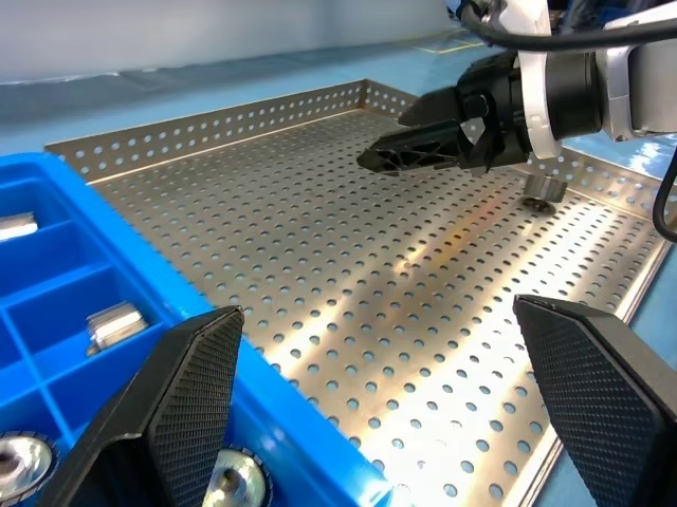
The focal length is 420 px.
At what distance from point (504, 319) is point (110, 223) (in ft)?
0.778

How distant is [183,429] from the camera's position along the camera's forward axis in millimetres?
71

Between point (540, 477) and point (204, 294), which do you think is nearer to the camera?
point (540, 477)

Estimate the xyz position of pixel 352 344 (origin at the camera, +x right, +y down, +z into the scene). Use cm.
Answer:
(0.9, 4.9, 24.5)

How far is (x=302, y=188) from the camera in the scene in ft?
1.248

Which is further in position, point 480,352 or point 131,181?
point 131,181

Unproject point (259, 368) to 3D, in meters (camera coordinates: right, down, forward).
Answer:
(-0.027, 0.038, 0.147)

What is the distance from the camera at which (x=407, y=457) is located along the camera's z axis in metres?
0.194

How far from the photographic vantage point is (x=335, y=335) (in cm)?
25.0

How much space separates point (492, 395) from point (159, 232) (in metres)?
0.252

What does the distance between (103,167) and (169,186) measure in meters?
0.063

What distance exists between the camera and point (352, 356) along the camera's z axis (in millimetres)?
238

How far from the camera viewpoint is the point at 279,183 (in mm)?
387

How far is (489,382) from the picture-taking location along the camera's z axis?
0.756ft

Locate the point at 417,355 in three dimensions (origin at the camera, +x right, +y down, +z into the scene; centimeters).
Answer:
(4.6, 5.5, 24.3)

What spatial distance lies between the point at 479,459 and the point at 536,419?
42mm

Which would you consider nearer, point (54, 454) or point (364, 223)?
point (54, 454)

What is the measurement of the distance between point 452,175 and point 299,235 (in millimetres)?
194

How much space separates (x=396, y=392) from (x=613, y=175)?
1.099 ft

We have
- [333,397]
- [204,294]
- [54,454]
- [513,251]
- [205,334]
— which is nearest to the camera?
[205,334]

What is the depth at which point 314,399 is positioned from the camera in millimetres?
216

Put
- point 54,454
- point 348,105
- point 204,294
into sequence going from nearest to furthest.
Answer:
1. point 54,454
2. point 204,294
3. point 348,105

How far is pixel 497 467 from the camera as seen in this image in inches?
7.63
